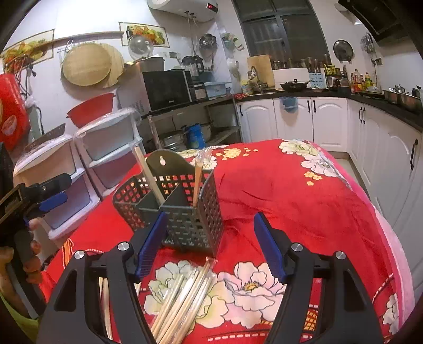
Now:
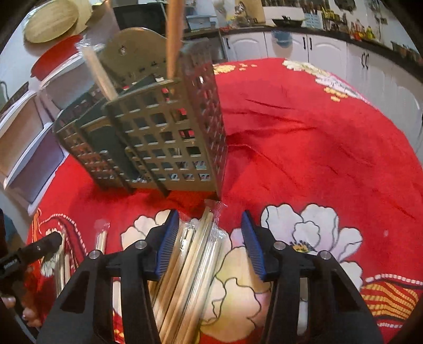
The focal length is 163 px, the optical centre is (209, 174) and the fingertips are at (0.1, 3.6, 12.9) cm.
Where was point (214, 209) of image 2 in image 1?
[211, 262]
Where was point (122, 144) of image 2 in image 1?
[164, 223]
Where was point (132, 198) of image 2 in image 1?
[163, 251]
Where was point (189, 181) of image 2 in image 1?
[198, 246]
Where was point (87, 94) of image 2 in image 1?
[135, 178]
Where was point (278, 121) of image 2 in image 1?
[257, 212]
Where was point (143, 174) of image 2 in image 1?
[173, 239]
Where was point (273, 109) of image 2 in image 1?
[257, 201]
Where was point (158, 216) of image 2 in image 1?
[179, 263]
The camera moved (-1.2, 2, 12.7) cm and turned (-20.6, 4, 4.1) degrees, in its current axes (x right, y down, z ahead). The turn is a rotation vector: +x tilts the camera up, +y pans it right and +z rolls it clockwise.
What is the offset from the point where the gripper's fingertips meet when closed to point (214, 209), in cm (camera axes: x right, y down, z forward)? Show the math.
Match in image 1: (211, 262)
Lens distortion: too large to triangulate
Estimated depth ~ 13.6 cm
Right of the camera = (x - centre x) * depth / focal length = (214 - 209) * 13.6 / 163 = 0.4 cm
Down from the camera = (y - centre y) * depth / focal length = (209 - 174) * 13.6 / 163 = 2.9 cm
From the fingertips = (right, down, depth) - fingertips = (0.4, 2.9, 13.6) - (0.1, 3.6, 12.9) = (0.3, -0.7, 0.7) cm
Would the fingertips close on that exact spot? maybe
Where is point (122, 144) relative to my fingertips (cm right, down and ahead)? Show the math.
Match in image 1: (164, 223)
Lens distortion: too large to triangulate
Estimated depth ~ 14.4 cm
Right of the camera ~ -8.8 cm
Down from the camera ~ -2.9 cm
From the fingertips = (right, down, depth) - fingertips = (-8.8, -2.9, 14.4) - (0.1, 3.6, 12.9) = (-8.9, -6.5, 1.5) cm
Would the fingertips close on that exact spot? no
